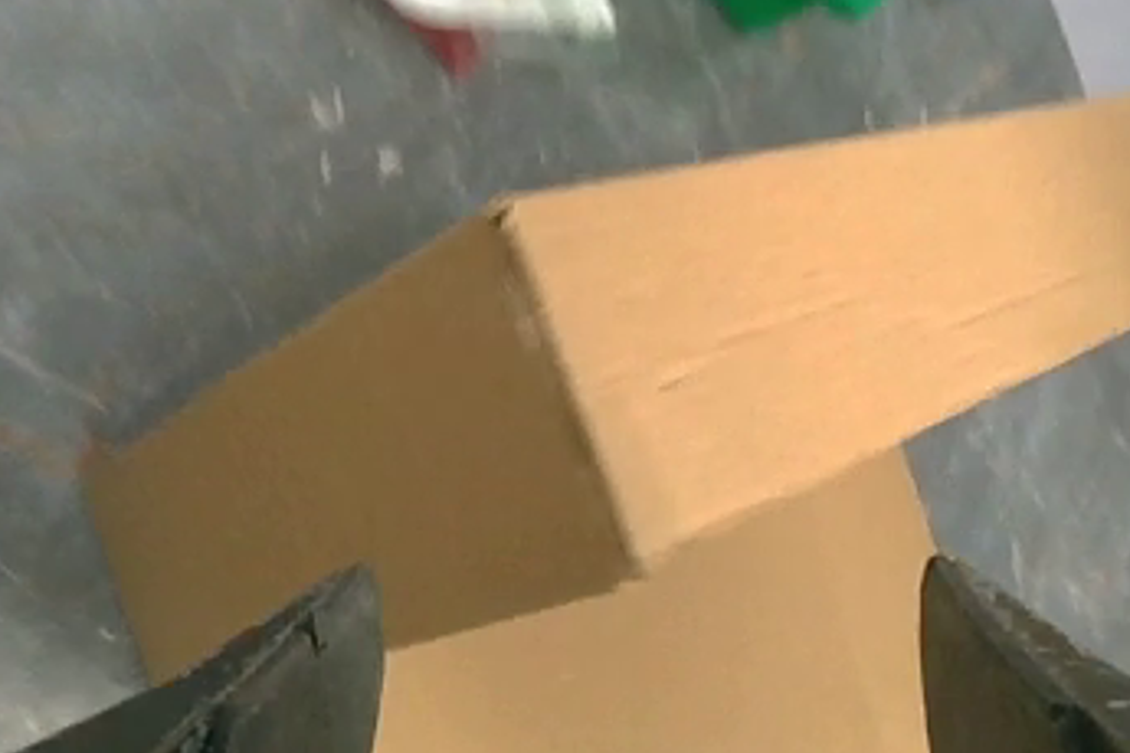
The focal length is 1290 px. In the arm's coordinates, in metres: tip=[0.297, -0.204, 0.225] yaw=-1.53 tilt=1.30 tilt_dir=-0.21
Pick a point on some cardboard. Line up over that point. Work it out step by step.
Cardboard: at (614, 368)
Spot straight below the gripper: (63, 743)
Error right in the picture: about 0.020 m
Error up in the picture: about 0.043 m
Picture right, in the arm's axes = (cos(yaw), sin(yaw)) = (cos(-1.53), sin(-1.53)) = (0.041, -0.999)
Picture up, in the arm's axes = (-sin(yaw), cos(yaw)) = (0.999, 0.041)
Move = error right * picture right + error up * picture up = 0.020 * (0.041, -0.999) + 0.043 * (0.999, 0.041) = (0.044, -0.018) m
Goal = tip + move = (0.297, -0.204) + (0.044, -0.018) = (0.341, -0.222) m
Distance to move = sqrt(0.044^2 + (-0.018)^2) = 0.048 m
Already lined up (within 0.02 m)? 0.048 >= 0.02, so no
